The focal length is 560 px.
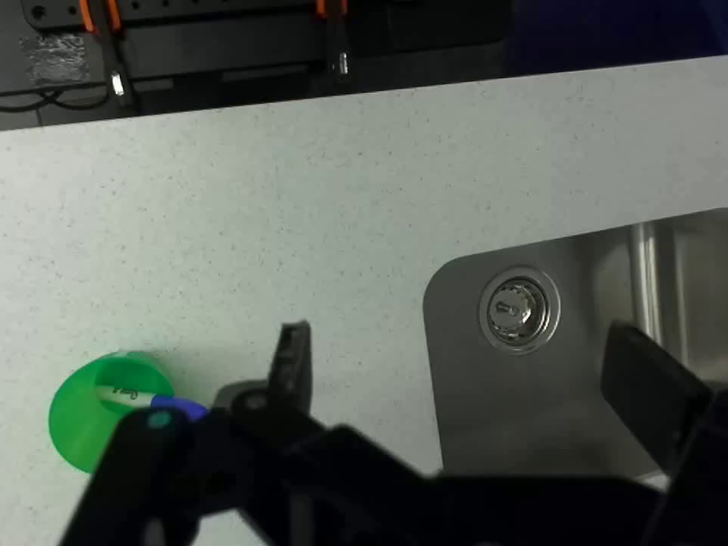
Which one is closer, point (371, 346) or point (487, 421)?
point (371, 346)

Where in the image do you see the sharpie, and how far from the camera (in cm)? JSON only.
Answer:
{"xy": [125, 396], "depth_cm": 38.9}

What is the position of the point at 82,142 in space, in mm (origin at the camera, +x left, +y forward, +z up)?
(209, 408, 97)

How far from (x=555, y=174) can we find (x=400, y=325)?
20.4 centimetres

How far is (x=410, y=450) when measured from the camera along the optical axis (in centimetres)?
51.2

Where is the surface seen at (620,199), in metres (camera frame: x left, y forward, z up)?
(-0.249, 0.550, 0.071)

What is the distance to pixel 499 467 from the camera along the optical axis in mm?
576

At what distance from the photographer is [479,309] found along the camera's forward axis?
57.6cm

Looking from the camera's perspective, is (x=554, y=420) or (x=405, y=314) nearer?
(x=405, y=314)

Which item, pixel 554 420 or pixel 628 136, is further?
pixel 554 420

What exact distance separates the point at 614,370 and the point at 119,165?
0.380 metres

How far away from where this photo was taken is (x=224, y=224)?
1.456 feet

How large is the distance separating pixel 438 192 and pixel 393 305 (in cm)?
10.8

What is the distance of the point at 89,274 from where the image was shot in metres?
0.418

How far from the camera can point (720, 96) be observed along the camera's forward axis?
1.875 ft

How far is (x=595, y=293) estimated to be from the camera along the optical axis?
633 millimetres

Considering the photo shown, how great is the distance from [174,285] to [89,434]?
0.125 m

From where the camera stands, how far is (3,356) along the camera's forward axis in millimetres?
406
